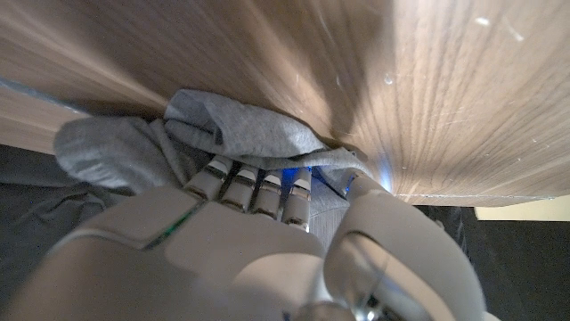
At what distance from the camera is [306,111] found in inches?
5.10

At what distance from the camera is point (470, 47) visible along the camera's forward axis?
0.283 feet

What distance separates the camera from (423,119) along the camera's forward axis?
0.142 m

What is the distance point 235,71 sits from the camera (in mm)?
104

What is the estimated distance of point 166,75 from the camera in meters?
0.109

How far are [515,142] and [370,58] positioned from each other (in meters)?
0.186

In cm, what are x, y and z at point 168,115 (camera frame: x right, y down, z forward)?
(-7.3, -3.0, 12.7)

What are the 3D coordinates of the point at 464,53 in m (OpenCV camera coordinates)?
(0.082, -0.047, 0.089)

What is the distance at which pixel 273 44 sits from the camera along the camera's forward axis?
3.45 inches

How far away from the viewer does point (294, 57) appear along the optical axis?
0.309 ft

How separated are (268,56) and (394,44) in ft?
0.184

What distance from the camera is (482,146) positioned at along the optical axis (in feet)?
0.608

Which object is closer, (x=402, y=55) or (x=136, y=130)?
(x=402, y=55)

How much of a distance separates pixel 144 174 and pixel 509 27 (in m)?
0.185

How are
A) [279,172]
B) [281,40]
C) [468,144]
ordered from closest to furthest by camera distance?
[281,40] → [279,172] → [468,144]

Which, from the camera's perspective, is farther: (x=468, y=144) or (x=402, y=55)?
(x=468, y=144)

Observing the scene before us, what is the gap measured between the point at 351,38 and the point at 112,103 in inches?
6.34

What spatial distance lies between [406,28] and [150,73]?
12.5cm

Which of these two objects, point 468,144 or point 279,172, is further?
point 468,144

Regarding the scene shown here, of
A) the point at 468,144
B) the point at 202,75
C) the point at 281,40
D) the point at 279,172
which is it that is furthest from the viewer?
the point at 468,144

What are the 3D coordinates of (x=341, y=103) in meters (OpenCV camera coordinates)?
(0.039, -0.037, 0.128)

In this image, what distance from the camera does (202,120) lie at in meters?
0.124
